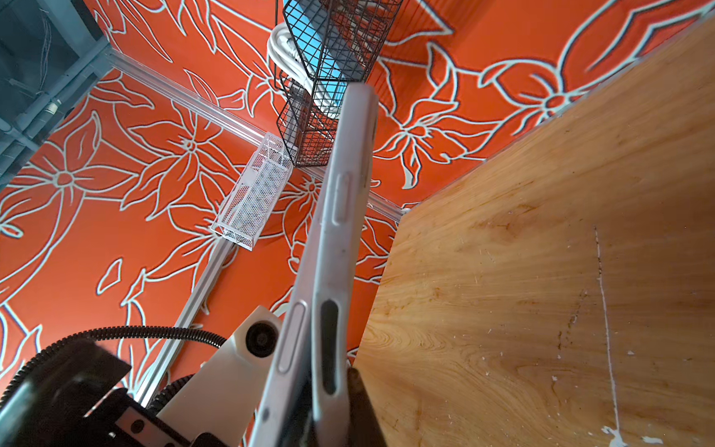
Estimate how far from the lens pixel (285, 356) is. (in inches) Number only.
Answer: 2.9
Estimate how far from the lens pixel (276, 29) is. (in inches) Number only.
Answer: 16.8
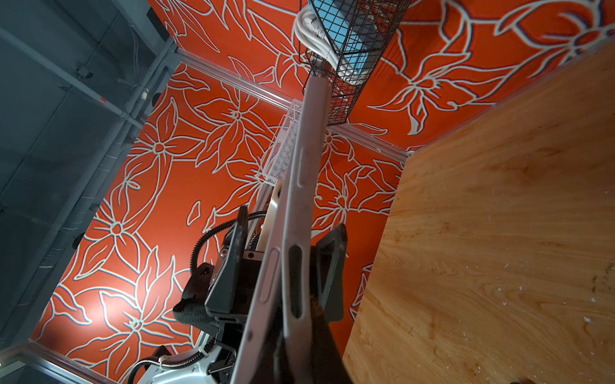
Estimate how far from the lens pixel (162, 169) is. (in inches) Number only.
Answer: 30.6
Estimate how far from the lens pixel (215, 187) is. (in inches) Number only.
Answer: 30.6
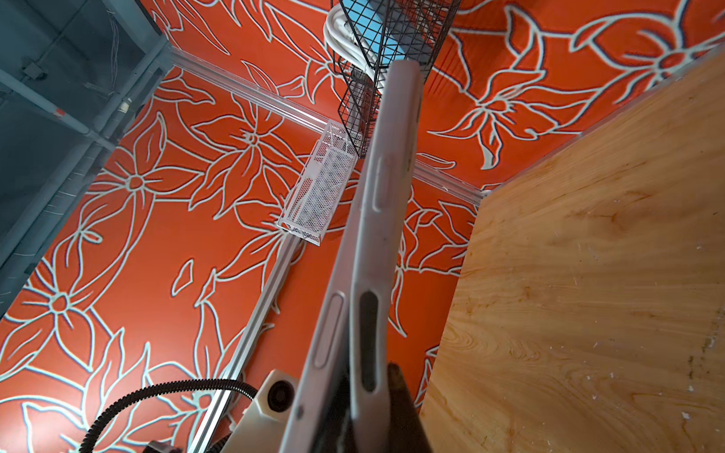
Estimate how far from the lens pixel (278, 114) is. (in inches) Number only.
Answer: 33.3
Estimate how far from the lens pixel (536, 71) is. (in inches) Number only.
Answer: 16.9
